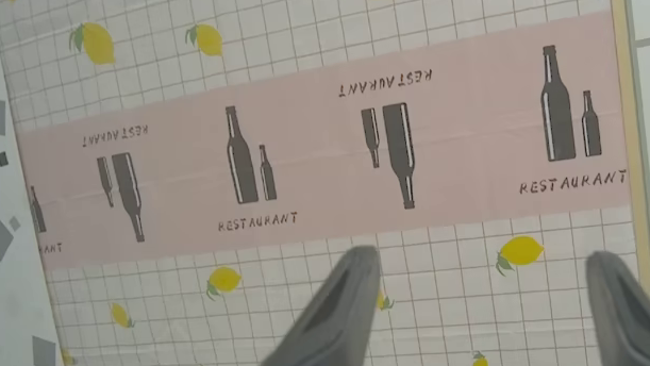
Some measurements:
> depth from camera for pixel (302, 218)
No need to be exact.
1026 mm
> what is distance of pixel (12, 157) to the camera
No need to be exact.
1347 mm
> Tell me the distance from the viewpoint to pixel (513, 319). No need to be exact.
841 mm
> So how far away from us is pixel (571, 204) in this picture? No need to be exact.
785 mm
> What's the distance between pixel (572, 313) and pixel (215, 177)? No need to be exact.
719 mm
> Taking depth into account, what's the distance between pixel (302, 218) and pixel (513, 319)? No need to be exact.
432 mm
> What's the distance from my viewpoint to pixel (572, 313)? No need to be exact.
789 mm
